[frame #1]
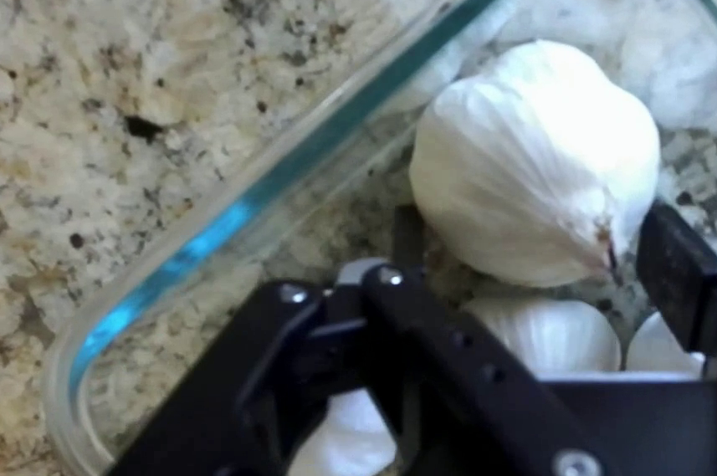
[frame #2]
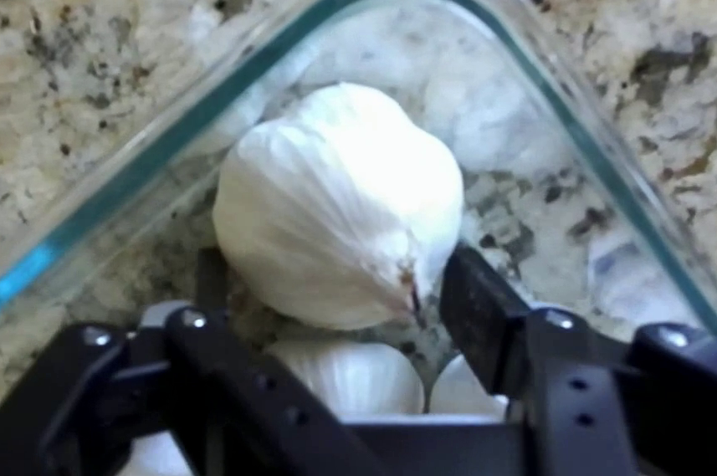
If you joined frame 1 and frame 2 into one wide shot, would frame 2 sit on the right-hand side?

yes

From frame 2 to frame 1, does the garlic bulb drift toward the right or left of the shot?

right

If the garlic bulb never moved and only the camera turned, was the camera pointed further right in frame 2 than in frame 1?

yes

